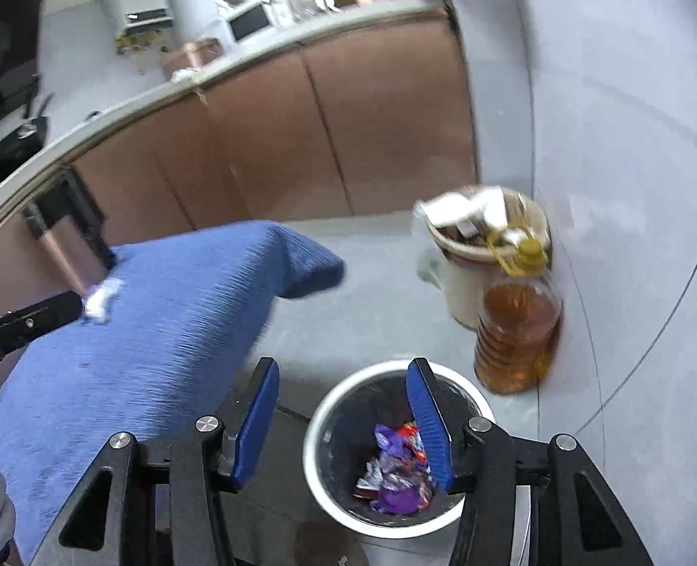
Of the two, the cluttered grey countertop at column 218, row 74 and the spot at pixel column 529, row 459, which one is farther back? The cluttered grey countertop at column 218, row 74.
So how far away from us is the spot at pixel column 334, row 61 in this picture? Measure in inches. 28.9 in.
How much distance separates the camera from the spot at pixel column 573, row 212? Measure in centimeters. 39.0 cm.
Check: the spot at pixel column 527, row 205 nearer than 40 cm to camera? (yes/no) No.
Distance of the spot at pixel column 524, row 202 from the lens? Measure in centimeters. 62.3 cm.
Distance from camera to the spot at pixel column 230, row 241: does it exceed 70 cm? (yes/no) No.
